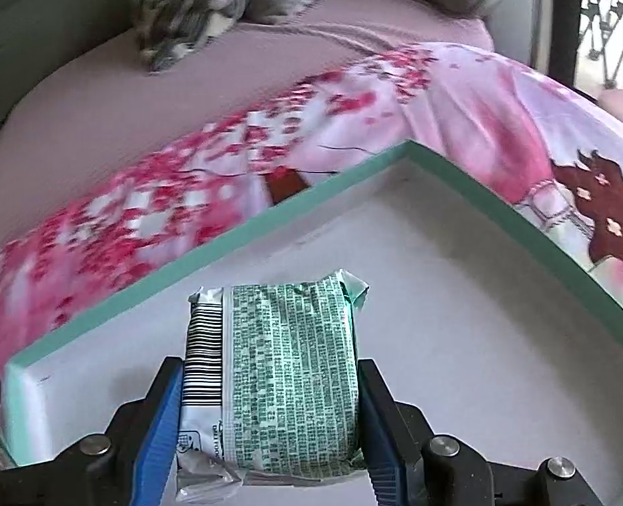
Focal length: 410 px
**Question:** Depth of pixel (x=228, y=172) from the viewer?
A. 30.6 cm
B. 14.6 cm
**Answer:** A. 30.6 cm

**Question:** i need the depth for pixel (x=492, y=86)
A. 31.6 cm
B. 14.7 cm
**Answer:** A. 31.6 cm

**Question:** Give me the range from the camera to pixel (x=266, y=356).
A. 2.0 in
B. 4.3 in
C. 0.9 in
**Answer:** B. 4.3 in

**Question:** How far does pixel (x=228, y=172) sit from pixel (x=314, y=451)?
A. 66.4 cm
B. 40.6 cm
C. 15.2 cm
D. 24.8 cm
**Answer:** D. 24.8 cm

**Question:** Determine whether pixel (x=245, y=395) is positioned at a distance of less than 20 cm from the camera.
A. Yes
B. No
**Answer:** A. Yes

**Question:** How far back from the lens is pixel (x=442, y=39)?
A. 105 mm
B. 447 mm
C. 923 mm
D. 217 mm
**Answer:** B. 447 mm

